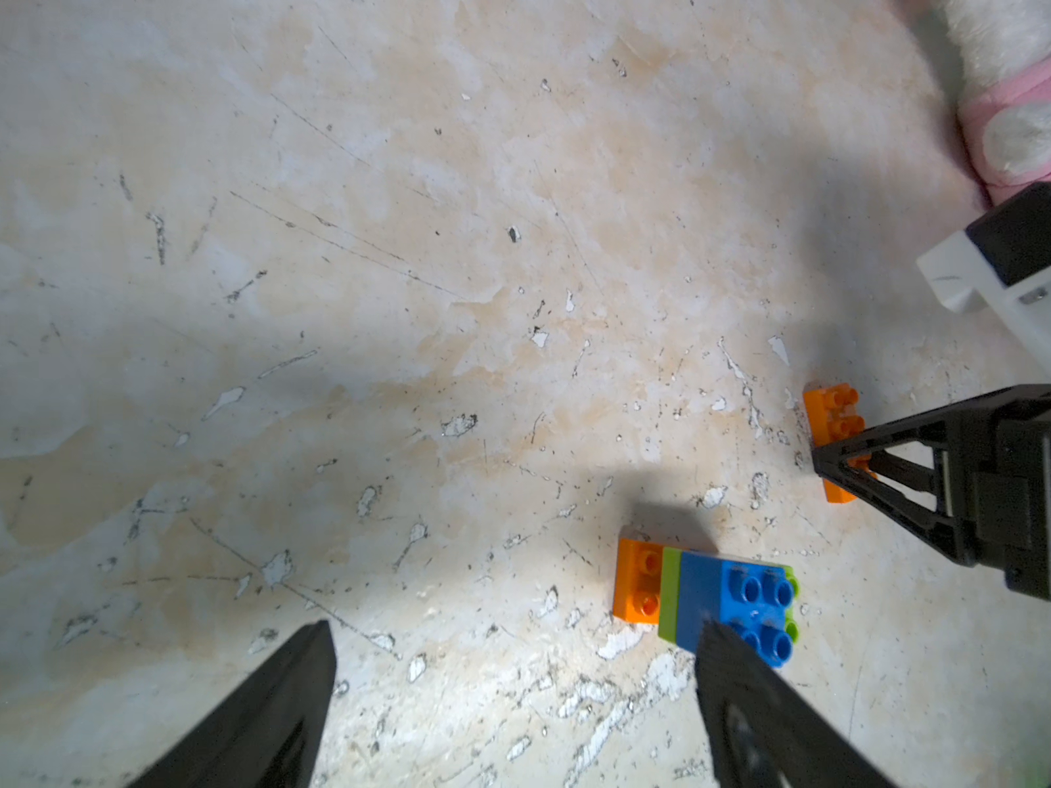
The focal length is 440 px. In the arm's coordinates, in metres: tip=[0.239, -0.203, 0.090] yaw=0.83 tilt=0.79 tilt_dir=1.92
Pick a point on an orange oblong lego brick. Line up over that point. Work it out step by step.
Orange oblong lego brick: pixel (637, 581)
Going straight down, the gripper lands at: (432, 583)
Gap right in the image ≈ 0.087 m
Gap up in the image ≈ -0.005 m
Image right, in the arm's axes = (cos(yaw), sin(yaw)) = (cos(0.83), sin(0.83)) = (0.675, 0.738)
Image up, in the arm's axes = (-sin(yaw), cos(yaw)) = (-0.738, 0.675)
Move = gap right · image right + gap up · image up = 0.087 · (0.675, 0.738) + (-0.005) · (-0.738, 0.675) = (0.062, 0.061) m
New position = tip + move = (0.239, -0.203) + (0.062, 0.061) = (0.301, -0.142) m
Distance to move = √(0.062² + 0.061²) = 0.087 m
Lined up already (within 0.02 m)? 0.087 ≥ 0.02, so no
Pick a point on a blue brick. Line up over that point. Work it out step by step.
Blue brick: pixel (734, 592)
Going straight down, the gripper lands at: (432, 583)
Gap right in the image ≈ 0.087 m
Gap up in the image ≈ 0.000 m
Image right, in the arm's axes = (cos(yaw), sin(yaw)) = (cos(0.83), sin(0.83)) = (0.675, 0.738)
Image up, in the arm's axes = (-sin(yaw), cos(yaw)) = (-0.738, 0.675)
Move = gap right · image right + gap up · image up = 0.087 · (0.675, 0.738) + 0.000 · (-0.738, 0.675) = (0.059, 0.064) m
New position = tip + move = (0.239, -0.203) + (0.059, 0.064) = (0.298, -0.139) m
Distance to move = √(0.059² + 0.064²) = 0.087 m
Lined up already (within 0.02 m)? 0.087 ≥ 0.02, so no
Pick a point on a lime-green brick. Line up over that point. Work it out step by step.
Lime-green brick: pixel (668, 622)
Going straight down, the gripper lands at: (432, 583)
Gap right in the image ≈ 0.082 m
Gap up in the image ≈ -0.014 m
Image right, in the arm's axes = (cos(yaw), sin(yaw)) = (cos(0.83), sin(0.83)) = (0.675, 0.738)
Image up, in the arm's axes = (-sin(yaw), cos(yaw)) = (-0.738, 0.675)
Move = gap right · image right + gap up · image up = 0.082 · (0.675, 0.738) + (-0.014) · (-0.738, 0.675) = (0.066, 0.051) m
New position = tip + move = (0.239, -0.203) + (0.066, 0.051) = (0.305, -0.152) m
Distance to move = √(0.066² + 0.051²) = 0.083 m
Lined up already (within 0.02 m)? 0.083 ≥ 0.02, so no
